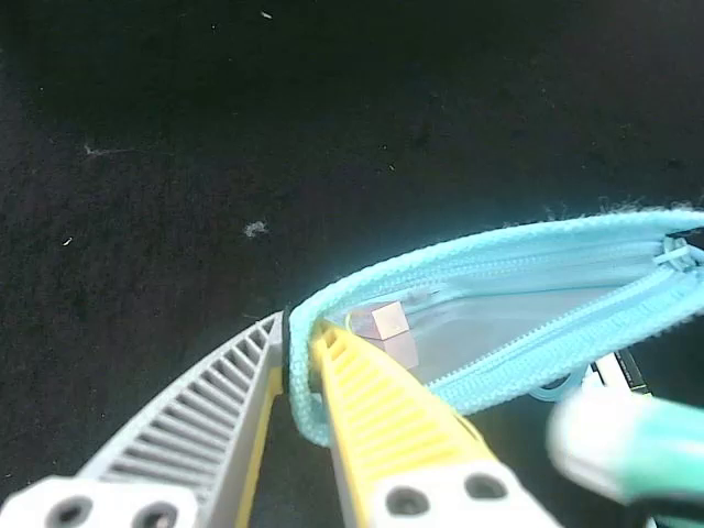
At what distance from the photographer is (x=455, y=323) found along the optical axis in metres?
0.18

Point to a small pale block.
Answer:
[387,322]

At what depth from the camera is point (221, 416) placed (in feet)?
0.32

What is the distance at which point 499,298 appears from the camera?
187mm

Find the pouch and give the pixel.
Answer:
[518,298]

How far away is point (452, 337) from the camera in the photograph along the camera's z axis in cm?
18.1

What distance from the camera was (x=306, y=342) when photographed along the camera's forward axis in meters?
0.13

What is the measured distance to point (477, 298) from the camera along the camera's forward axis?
18.6 cm
